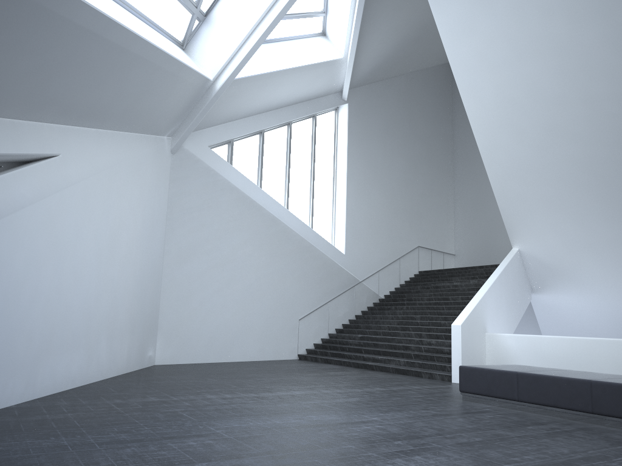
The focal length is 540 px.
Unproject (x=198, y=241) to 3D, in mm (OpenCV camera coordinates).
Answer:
(-3128, 228, 14956)

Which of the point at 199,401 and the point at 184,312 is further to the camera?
the point at 184,312

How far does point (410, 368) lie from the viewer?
13.3 m

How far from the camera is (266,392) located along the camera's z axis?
9.20m

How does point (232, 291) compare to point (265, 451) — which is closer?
point (265, 451)

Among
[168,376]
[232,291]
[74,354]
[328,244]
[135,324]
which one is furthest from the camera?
[328,244]

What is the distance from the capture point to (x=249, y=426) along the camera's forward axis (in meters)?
6.21

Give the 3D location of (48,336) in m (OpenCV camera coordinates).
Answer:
(-3.88, 1.53, 7.98)

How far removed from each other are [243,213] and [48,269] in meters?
8.68

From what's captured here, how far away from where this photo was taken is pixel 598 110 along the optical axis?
11114 millimetres

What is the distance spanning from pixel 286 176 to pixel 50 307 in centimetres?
1148

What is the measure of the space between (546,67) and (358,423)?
8594 millimetres

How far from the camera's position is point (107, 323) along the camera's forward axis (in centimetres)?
1033

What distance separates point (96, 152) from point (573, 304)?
48.5 ft

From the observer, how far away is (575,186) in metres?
13.2

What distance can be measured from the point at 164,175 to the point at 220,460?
10.3m

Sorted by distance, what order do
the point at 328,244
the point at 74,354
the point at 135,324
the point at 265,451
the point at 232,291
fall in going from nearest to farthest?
the point at 265,451 < the point at 74,354 < the point at 135,324 < the point at 232,291 < the point at 328,244

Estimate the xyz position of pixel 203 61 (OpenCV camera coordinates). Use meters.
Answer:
(-2.62, -4.17, 13.08)

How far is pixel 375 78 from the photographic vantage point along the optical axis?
71.4 feet

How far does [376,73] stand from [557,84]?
10.8m

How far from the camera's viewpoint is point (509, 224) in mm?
16362

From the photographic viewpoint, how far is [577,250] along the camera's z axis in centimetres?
1497
